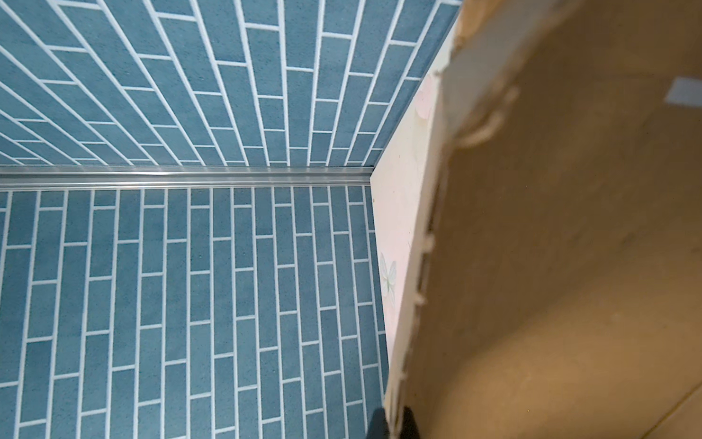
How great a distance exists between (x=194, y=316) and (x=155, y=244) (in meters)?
0.15

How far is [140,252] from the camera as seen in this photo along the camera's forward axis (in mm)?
674

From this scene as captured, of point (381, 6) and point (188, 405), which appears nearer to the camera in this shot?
point (381, 6)

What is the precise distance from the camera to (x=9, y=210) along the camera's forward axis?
66.1 cm

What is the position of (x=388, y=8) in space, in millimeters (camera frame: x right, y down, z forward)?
(44, -215, 363)

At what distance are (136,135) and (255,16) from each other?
0.34 m

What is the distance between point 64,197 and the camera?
68.0 centimetres

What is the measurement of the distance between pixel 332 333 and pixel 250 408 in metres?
0.20

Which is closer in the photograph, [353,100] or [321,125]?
[353,100]

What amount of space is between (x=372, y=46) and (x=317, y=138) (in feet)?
0.78

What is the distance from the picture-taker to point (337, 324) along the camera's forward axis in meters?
0.69

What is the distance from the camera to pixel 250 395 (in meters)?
0.64

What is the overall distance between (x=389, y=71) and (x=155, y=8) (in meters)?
0.27

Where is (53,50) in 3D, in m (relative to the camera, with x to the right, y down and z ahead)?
(-0.322, -0.173, 0.408)

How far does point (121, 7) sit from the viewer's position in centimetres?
35.7

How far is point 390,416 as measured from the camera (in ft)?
0.27

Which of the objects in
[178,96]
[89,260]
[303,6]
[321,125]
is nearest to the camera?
[303,6]

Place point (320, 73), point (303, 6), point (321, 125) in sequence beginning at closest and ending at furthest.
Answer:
1. point (303, 6)
2. point (320, 73)
3. point (321, 125)

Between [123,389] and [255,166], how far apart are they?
45.6 cm

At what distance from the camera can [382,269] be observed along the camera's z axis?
645 mm

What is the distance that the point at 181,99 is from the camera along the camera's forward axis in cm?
49.9

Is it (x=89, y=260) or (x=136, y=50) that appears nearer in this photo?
(x=136, y=50)

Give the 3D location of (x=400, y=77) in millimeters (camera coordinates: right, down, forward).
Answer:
(75, -192, 471)
